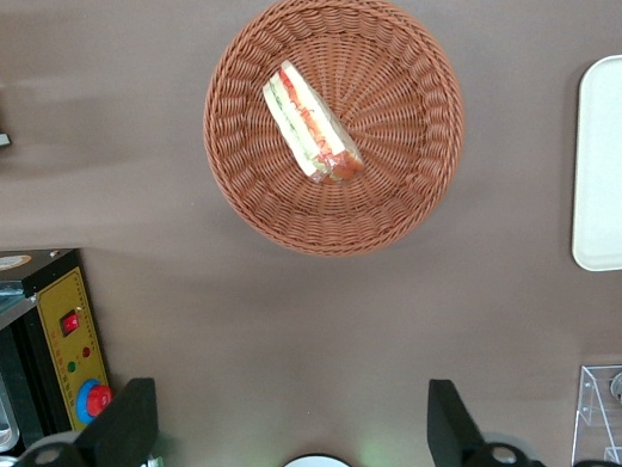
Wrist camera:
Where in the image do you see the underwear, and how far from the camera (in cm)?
I'd need a view that shows the underwear, and this one doesn't.
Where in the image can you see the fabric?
No fabric in view, so I can't say.
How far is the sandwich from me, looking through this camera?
around 47.9 centimetres
